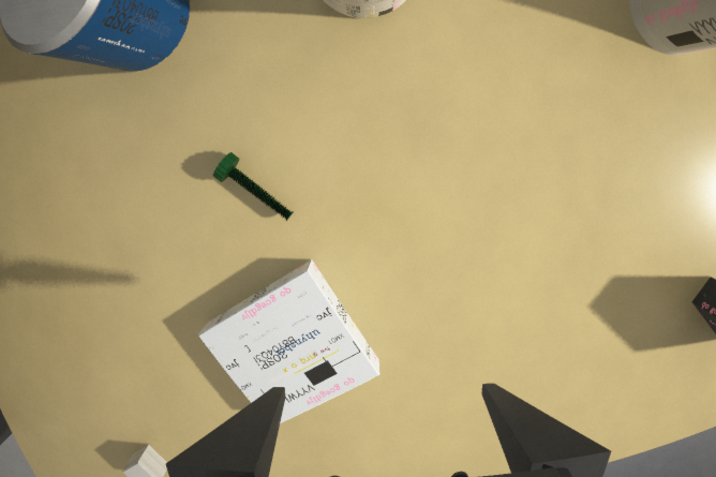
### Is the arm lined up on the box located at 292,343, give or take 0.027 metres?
No.

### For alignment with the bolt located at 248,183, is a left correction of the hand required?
Yes.

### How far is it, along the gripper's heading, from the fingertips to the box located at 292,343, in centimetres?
10.8 centimetres.

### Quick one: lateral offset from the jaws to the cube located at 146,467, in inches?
Left: 7.6 inches.

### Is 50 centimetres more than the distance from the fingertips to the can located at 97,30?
Yes.

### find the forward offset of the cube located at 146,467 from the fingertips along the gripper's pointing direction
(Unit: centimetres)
11.2 centimetres.

